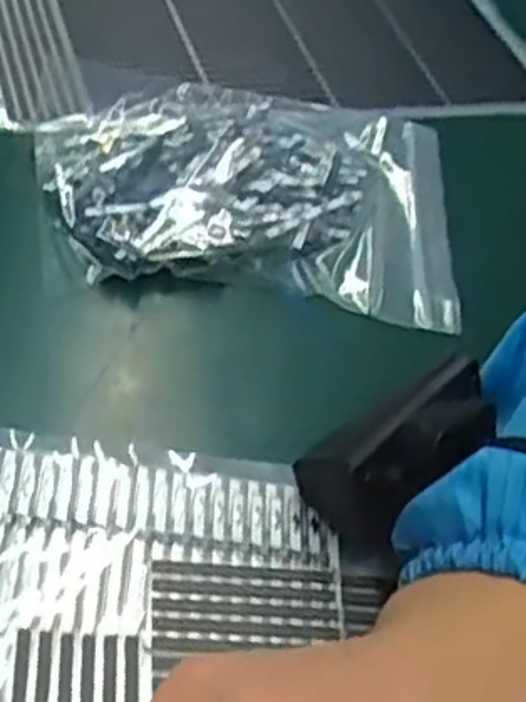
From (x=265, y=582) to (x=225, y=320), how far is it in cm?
13.0

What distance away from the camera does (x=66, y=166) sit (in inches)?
16.14

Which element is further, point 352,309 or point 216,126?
point 216,126

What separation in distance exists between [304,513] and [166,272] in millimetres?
117

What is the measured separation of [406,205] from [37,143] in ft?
0.551

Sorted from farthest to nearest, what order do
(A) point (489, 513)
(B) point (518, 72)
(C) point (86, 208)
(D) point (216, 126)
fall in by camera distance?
1. (B) point (518, 72)
2. (D) point (216, 126)
3. (C) point (86, 208)
4. (A) point (489, 513)

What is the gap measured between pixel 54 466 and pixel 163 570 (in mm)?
54

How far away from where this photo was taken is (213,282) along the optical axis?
391 mm

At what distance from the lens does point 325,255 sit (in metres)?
0.408

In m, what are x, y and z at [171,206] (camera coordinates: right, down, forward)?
(-0.038, -0.059, 0.396)

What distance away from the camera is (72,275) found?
1.246 feet

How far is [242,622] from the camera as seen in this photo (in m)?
0.292

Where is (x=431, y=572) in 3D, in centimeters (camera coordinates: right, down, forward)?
(4.9, 6.5, 28.0)

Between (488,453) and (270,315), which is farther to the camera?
(270,315)

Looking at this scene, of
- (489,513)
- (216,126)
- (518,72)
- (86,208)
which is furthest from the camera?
(518,72)

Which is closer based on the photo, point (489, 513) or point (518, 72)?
point (489, 513)

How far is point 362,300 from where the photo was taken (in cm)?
39.9

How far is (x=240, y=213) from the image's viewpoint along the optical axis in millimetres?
402

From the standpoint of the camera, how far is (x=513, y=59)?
563 millimetres

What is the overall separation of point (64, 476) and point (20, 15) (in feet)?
0.922

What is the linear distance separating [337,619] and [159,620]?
0.190 feet

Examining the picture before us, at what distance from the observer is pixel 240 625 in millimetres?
290

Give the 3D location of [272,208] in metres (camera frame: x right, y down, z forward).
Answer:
(0.003, -0.060, 0.411)
